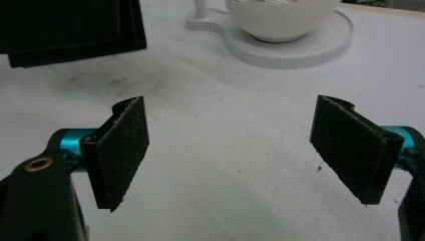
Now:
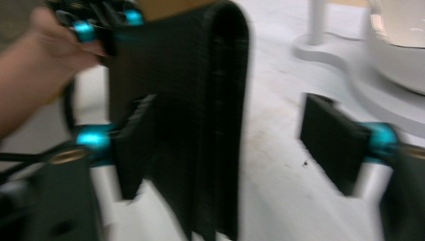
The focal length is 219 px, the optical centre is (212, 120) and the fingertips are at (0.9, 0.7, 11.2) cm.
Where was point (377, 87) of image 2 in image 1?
[241, 40]
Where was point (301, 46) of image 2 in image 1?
[189, 19]
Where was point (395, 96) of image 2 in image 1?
[252, 45]
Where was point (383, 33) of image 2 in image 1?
out of view
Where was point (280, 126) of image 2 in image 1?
[174, 76]
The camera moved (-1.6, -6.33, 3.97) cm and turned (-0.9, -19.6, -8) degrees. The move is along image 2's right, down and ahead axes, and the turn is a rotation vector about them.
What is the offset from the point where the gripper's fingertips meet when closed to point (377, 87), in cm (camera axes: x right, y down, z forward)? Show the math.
Same point in image 1: (241, 40)
Lens distortion: small
With the camera's turn undone = (241, 40) rotated by (0.9, 19.6, 8) degrees = (338, 37)
Shift in y = 37 - 87 = -50 px
Pixels from centre = 37 - 120 = -83 px
Depth = (focal length × move down - pixels from centre × move ahead) / shift = (219 × (-6.33) - (-83) × 3.97) / (-50) = (-1386.27 - (-329.51)) / (-50) = -1056.76 / (-50) = 21.1 cm
Right of the camera ≈ 16.1 cm
Down from the camera ≈ -3.2 cm
Offset = (right, down, depth) - fingertips = (16.1, -3.2, 21.1) - (0.9, 0.7, 11.2) = (15.2, -3.9, 9.9) cm
Between the fingers? no
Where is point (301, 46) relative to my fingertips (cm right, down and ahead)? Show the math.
Same point in image 1: (189, 19)
Lens distortion: small
With the camera's turn undone = (189, 19) rotated by (0.9, 19.6, 8) degrees = (280, 14)
Shift in y = 14 - 46 = -32 px
Pixels from centre = 14 - 120 = -106 px
Depth = (focal length × move down - pixels from centre × move ahead) / shift = (219 × (-6.33) - (-106) × 3.97) / (-32) = (-1386.27 - (-420.82)) / (-32) = -965.45 / (-32) = 30.2 cm
Right of the camera = (x - centre x) × depth / focal length = (301 - 212) × 30.2 / 219 = 12.3 cm
Down from the camera = (y - centre y) × depth / focal length = (46 - 120) × 30.2 / 219 = -10.2 cm
Offset = (right, down, depth) - fingertips = (12.3, -10.2, 30.2) - (0.9, 0.7, 11.2) = (11.4, -10.9, 19.0) cm
Between the fingers? no
